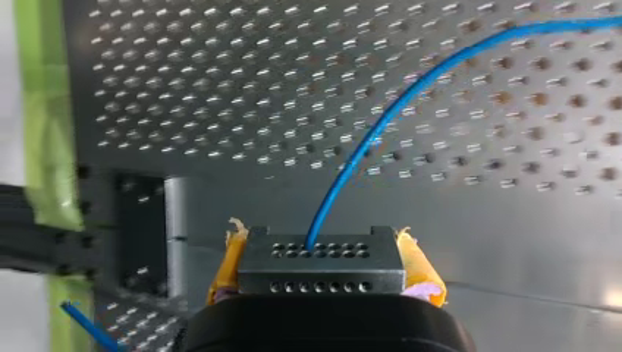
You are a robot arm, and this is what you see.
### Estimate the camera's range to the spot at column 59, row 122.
14.3 in.

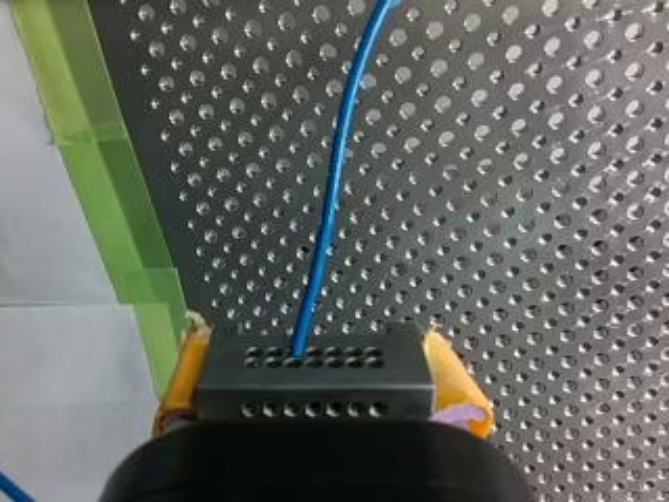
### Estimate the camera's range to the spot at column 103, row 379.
19.2 in.

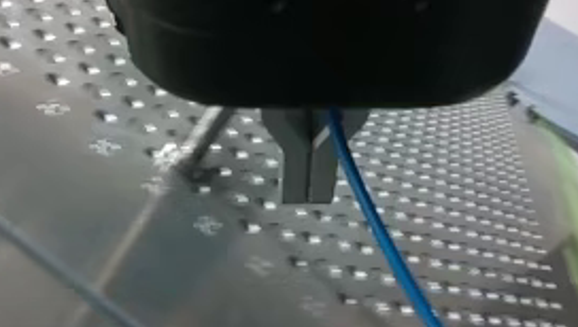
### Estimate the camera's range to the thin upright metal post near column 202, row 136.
8.4 in.

